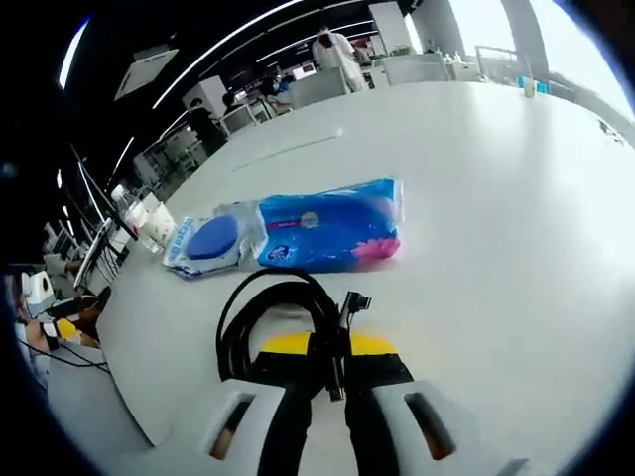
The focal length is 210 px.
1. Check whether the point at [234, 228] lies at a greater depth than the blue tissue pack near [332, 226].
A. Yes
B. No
A
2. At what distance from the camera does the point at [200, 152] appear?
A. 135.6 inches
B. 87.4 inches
A
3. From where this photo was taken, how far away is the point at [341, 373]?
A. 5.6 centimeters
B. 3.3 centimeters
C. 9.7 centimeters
C
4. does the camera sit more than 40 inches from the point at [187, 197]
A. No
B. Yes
A
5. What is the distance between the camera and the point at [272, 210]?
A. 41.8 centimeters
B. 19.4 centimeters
B
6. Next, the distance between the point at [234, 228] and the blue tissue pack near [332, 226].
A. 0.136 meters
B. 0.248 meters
A
